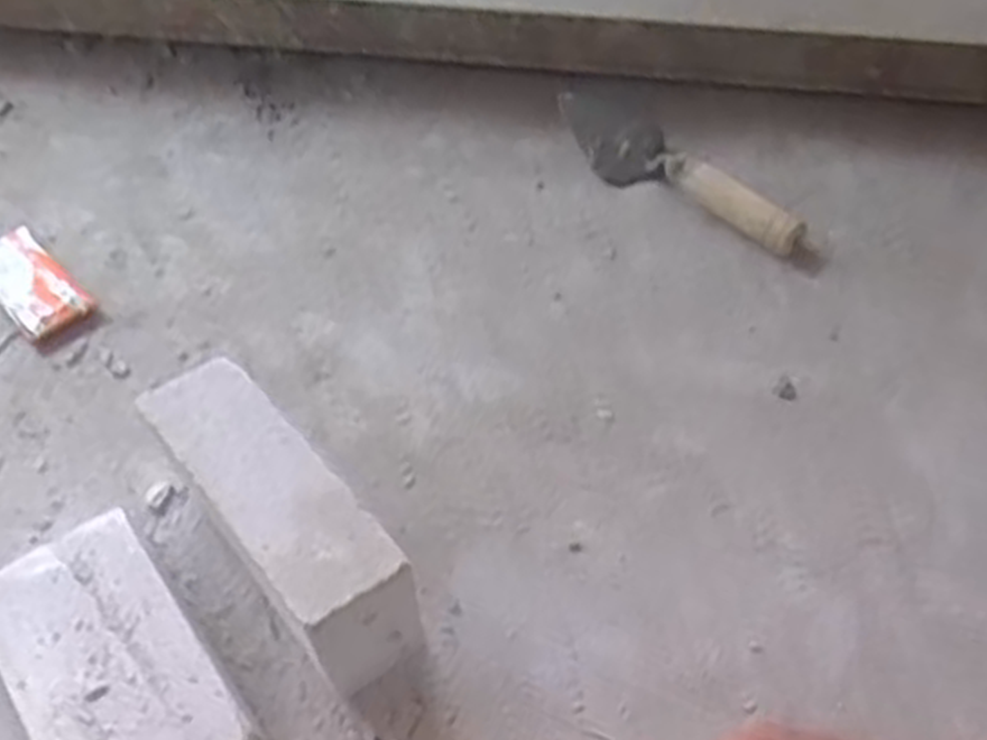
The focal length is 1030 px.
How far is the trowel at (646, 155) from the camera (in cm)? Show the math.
Edges: (560, 93), (787, 259)
Real size ~ 22.8 cm
Size in pixels = sqrt((787 - 560)**2 + (259 - 93)**2) = 281 px
Distance from the camera = focal length * real size / size in pixels = 1030 * 22.8 / 281 = 83.6 cm
